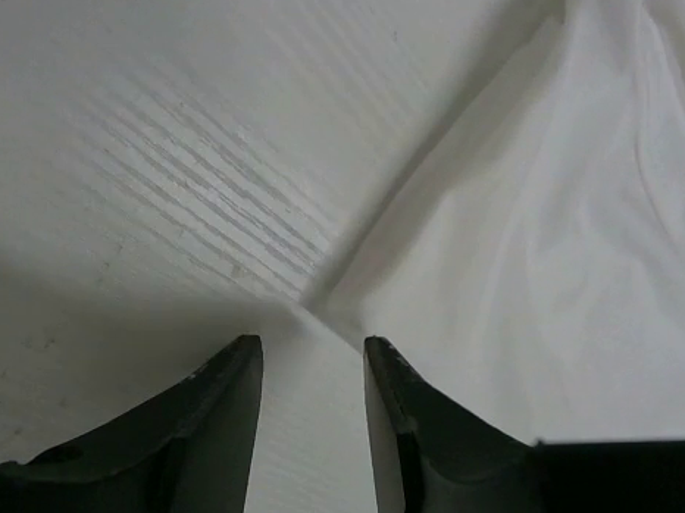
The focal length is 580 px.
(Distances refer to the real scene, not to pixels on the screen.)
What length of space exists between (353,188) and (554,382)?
0.449 ft

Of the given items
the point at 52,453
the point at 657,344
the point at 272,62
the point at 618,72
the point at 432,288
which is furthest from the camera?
the point at 657,344

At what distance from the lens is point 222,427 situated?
4.20 inches

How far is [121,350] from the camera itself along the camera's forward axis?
0.13 meters

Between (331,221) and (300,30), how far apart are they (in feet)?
0.16

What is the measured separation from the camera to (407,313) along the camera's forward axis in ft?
0.60

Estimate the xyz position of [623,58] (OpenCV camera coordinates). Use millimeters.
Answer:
(110, -78, 230)

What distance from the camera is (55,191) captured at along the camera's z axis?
0.12 meters

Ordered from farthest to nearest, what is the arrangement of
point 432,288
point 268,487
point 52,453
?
point 432,288
point 268,487
point 52,453

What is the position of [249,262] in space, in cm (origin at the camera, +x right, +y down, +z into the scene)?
(-2.4, 0.2, 14.8)

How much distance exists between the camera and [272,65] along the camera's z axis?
5.64 inches

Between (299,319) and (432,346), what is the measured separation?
0.183 ft

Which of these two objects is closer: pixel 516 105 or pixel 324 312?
pixel 324 312

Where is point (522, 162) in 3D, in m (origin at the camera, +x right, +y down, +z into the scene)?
(0.063, -0.033, 0.205)

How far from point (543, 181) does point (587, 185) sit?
2.9 cm

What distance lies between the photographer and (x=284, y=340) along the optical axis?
15.9 cm

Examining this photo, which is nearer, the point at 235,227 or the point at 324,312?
the point at 235,227

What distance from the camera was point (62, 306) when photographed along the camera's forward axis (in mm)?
123

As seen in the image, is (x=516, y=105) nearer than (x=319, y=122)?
No

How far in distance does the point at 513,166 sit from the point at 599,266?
0.07 m

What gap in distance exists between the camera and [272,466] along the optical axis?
163 millimetres

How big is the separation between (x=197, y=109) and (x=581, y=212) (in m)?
0.16

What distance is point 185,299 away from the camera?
0.14 meters
